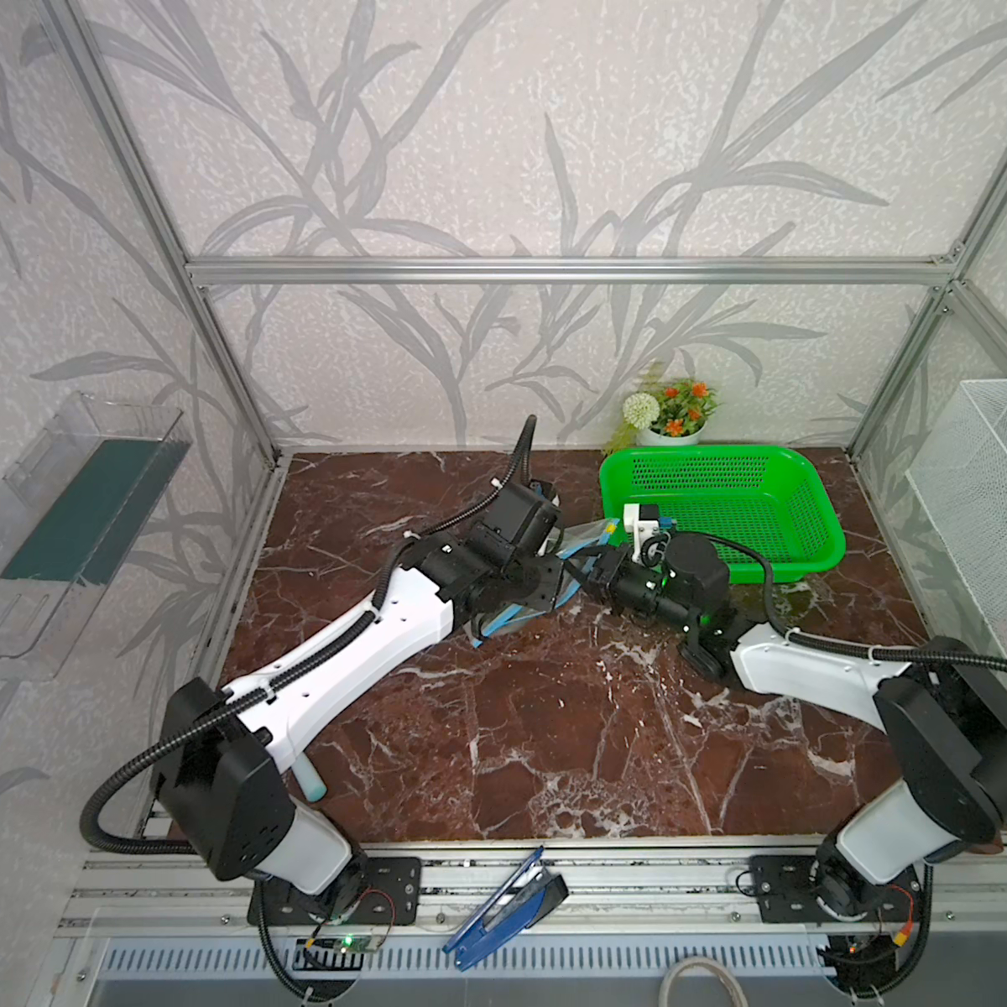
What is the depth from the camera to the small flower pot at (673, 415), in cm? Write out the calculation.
Real size ≈ 11.8 cm
Opposite edges: (664, 384), (682, 446)
Apparent size = √((682 − 664)² + (446 − 384)²) = 65 px
Focal length ≈ 620 px
Depth = focal length × real size ÷ apparent size = 620 × 11.8 ÷ 65 = 112.6 cm
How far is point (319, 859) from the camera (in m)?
0.600
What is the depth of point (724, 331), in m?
1.072
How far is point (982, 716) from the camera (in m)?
0.494
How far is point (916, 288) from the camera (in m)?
1.007
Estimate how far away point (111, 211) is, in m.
0.826
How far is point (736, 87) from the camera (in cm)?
79.6
